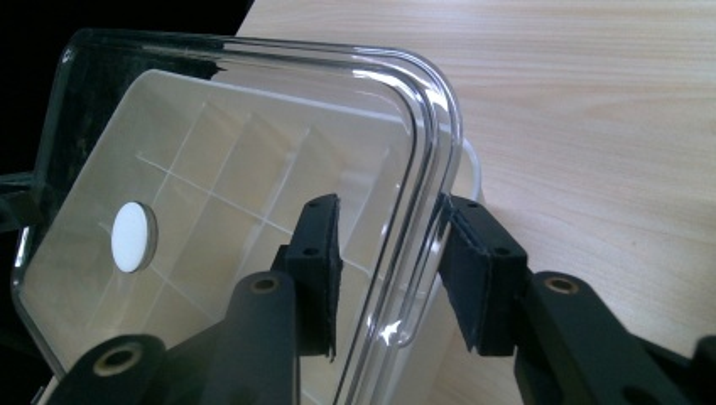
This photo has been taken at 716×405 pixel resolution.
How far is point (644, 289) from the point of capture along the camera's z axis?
164 millimetres

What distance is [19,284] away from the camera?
0.259 m

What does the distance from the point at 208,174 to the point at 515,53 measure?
0.747 feet

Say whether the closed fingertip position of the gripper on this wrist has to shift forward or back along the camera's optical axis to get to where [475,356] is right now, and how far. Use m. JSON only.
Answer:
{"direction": "forward", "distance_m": 0.074}

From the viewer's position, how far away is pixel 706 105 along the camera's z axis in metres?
0.175

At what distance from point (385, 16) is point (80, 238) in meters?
0.294

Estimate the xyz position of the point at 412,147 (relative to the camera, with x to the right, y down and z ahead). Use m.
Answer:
(0.016, -0.015, 0.103)

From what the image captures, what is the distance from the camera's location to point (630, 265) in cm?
16.9

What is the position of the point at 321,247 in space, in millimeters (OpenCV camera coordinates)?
(-8, 10, 79)

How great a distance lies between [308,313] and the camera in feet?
0.251

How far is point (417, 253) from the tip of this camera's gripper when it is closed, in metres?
0.020

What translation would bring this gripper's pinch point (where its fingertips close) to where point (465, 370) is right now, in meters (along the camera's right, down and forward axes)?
(0.046, 0.080, 0.074)

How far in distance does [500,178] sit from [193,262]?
8.06 inches

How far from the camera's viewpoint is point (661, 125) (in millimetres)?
180

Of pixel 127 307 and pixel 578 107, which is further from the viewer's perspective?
pixel 127 307

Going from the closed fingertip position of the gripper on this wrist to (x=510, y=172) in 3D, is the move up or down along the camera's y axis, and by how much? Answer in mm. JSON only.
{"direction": "up", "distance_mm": 23}

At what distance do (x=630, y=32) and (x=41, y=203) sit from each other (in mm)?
408

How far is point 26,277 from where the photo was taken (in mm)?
259

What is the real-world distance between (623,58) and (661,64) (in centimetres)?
1.7

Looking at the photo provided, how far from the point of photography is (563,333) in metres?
0.058

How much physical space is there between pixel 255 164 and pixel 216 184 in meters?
0.030

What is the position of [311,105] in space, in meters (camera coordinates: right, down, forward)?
(-0.024, -0.050, 0.191)

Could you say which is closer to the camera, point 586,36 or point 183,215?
point 586,36

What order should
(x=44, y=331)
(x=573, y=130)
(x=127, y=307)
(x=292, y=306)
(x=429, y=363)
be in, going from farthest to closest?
(x=127, y=307)
(x=44, y=331)
(x=573, y=130)
(x=429, y=363)
(x=292, y=306)

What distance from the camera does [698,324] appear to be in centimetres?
15.3

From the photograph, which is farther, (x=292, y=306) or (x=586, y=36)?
(x=586, y=36)

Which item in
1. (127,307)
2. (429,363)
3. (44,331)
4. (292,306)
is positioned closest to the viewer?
(292,306)
